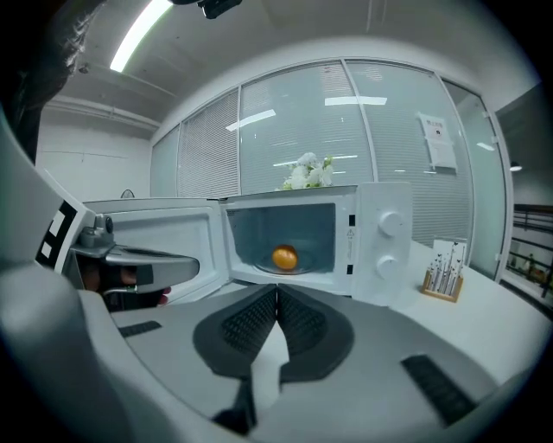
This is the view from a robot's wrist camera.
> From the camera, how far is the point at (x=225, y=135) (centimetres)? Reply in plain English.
The point at (x=225, y=135) sits 114.7 centimetres from the camera.
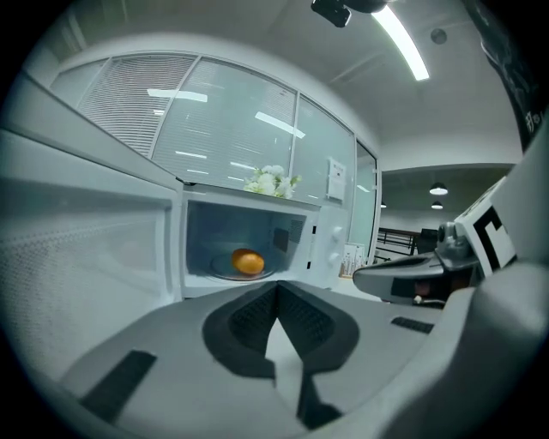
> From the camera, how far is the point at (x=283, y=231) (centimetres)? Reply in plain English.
The point at (x=283, y=231) sits 43.8 centimetres from the camera.
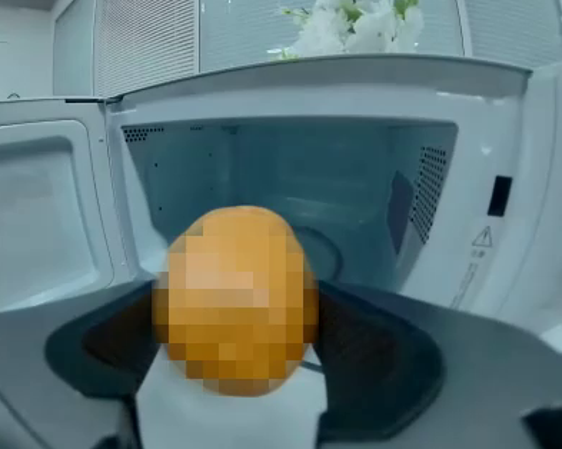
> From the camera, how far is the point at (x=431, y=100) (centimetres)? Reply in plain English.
The point at (x=431, y=100) sits 9.1 centimetres from the camera.
